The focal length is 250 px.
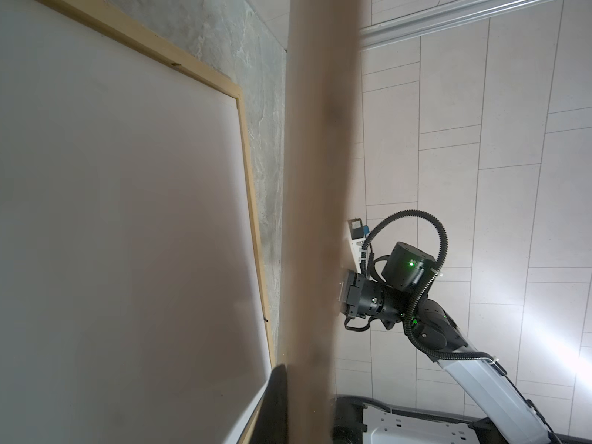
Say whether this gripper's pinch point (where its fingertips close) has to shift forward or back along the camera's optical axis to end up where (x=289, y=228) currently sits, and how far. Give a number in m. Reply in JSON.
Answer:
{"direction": "back", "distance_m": 0.018}

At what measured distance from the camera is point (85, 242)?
15.1 cm

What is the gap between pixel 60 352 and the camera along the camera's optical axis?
0.440ft

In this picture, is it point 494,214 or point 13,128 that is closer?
point 13,128

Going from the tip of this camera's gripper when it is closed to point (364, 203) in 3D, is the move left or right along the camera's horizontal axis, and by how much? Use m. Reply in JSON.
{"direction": "right", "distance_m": 0.201}

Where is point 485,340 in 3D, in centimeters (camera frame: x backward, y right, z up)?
(-71.9, 54.4, -31.9)

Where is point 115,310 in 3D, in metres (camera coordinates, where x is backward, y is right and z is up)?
(-0.168, -0.128, -0.059)

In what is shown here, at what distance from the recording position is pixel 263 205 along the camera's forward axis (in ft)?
1.400

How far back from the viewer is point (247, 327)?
1.154 feet

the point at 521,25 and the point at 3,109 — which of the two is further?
the point at 521,25

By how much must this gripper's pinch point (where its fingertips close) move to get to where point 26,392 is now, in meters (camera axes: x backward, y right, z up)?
(-0.027, -0.136, -0.027)

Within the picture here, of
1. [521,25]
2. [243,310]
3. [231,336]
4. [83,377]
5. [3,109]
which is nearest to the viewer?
[3,109]

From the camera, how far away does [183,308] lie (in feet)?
0.764

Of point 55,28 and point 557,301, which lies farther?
point 557,301

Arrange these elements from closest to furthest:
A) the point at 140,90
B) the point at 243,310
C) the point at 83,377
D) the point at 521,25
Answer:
the point at 83,377 < the point at 140,90 < the point at 243,310 < the point at 521,25

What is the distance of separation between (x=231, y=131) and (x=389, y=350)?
0.787 m

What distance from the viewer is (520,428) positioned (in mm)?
376

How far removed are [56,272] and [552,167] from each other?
2.899 feet

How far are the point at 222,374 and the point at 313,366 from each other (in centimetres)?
28.3

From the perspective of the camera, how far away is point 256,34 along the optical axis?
0.430 meters

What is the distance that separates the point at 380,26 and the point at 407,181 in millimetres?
355

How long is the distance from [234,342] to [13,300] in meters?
0.235

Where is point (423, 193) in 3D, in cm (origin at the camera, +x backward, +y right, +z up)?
(-69.2, 34.6, 7.0)

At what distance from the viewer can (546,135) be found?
600 mm

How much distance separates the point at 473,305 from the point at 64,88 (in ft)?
2.966

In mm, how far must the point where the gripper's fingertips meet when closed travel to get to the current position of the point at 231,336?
248

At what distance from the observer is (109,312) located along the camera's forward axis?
0.164m
